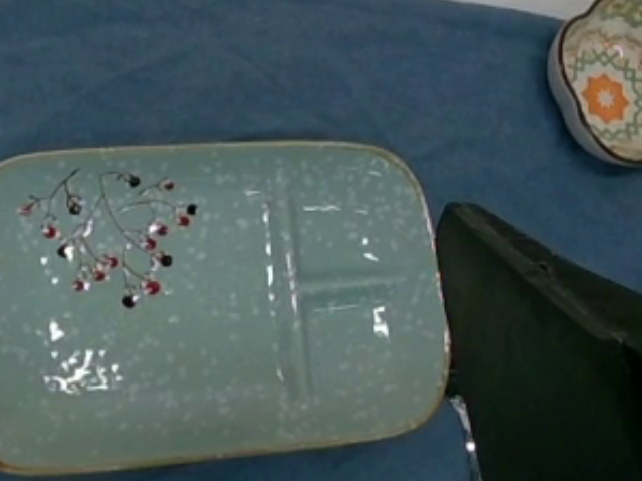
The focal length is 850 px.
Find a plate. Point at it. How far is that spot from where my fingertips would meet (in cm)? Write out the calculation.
Where the fingertips would meet: at (203, 213), depth ≈ 14.9 cm
Plate: at (192, 303), depth ≈ 38.1 cm
Ahead = object depth − fingertip depth = 38.1 − 14.9 = 23.2 cm
Right of the fingertips ≈ -1.5 cm
Down from the fingertips ≈ 6.7 cm
Distance = √(ahead² + right² + down²) = √(23.2² + (-1.5)² + 6.7²) = 24.2 cm
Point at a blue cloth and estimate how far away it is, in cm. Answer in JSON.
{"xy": [11, 46], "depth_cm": 39.8}
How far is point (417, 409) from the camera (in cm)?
37.9
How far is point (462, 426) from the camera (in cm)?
40.0
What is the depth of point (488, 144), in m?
0.44
